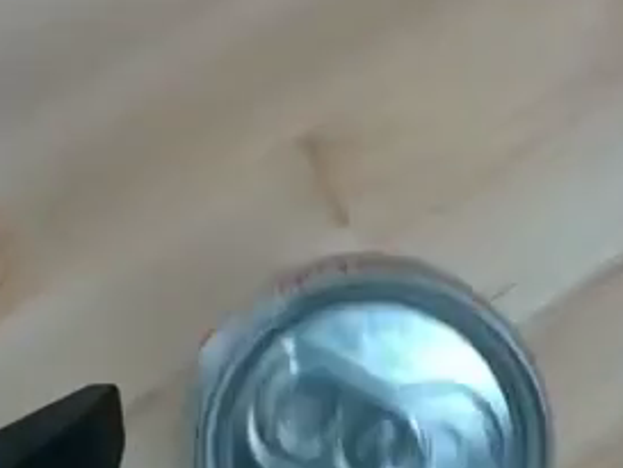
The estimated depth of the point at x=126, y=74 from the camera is 0.249 m.
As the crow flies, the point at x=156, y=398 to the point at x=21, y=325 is 0.048 m.
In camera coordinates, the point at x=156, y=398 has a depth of 0.229 m.
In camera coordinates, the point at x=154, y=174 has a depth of 0.242 m.
